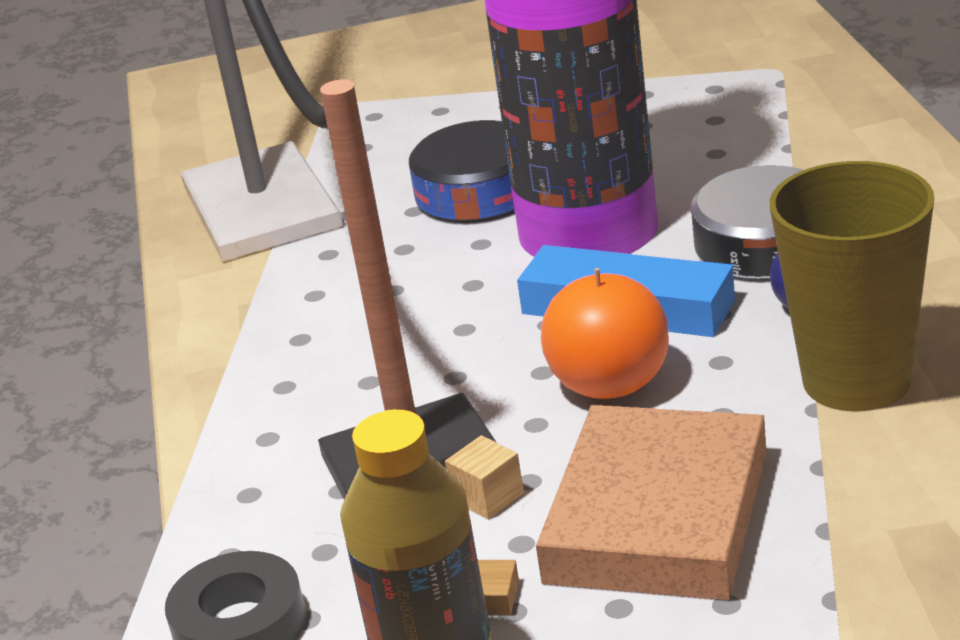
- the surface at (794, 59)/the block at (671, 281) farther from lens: the surface at (794, 59)
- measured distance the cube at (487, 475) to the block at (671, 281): 0.196 meters
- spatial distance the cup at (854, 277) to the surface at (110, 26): 2.528 meters
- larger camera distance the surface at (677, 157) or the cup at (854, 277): the surface at (677, 157)
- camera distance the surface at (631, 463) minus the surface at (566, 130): -0.166 meters
